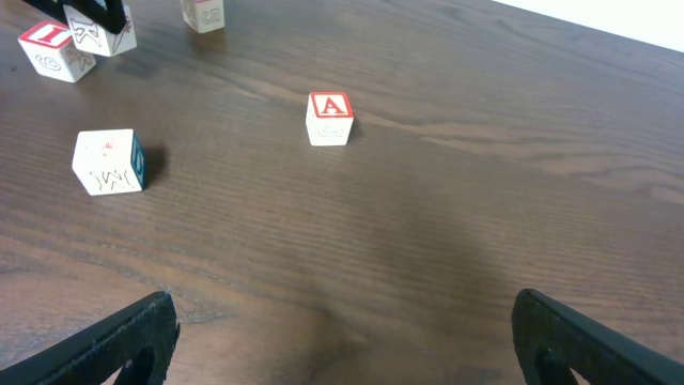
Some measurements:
what's the side-to-side gap from the fingers to the block @ (108, 164)
[cm] Count right as positive.
Answer:
-13.6
How far left/right must the TCP travel to sit in line with the drawing @ (48, 62)? [cm] Count right as positive.
Answer:
-21.9
find the forward offset of the drawing @ (48, 62) from the fingertips along the gripper's pointing direction
[cm]
Answer:
20.0
